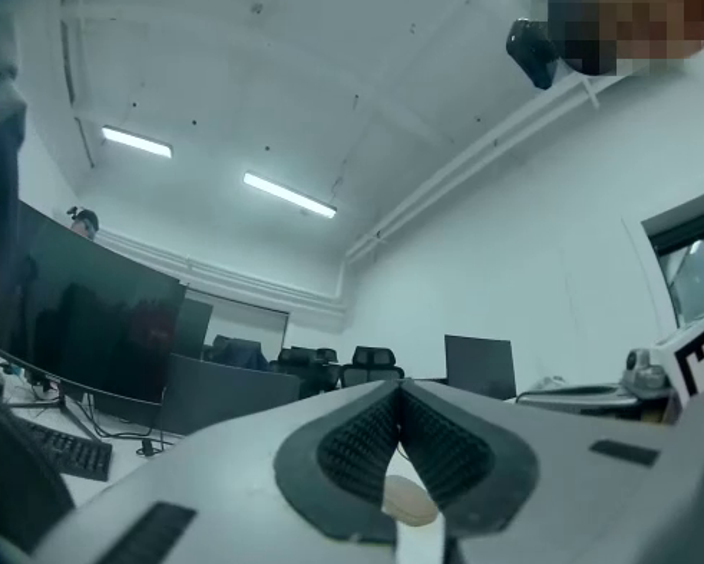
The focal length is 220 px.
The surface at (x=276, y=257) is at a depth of 3.70 m.
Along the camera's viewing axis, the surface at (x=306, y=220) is 3.73 m out.
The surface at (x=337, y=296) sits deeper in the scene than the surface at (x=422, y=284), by 1.05 m.
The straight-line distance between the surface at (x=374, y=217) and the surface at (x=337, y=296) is 1.38 m.
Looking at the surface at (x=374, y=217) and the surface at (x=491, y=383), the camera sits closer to the surface at (x=491, y=383).
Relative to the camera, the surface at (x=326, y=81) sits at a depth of 1.63 m.
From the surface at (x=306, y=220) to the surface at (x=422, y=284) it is 2.39 m.
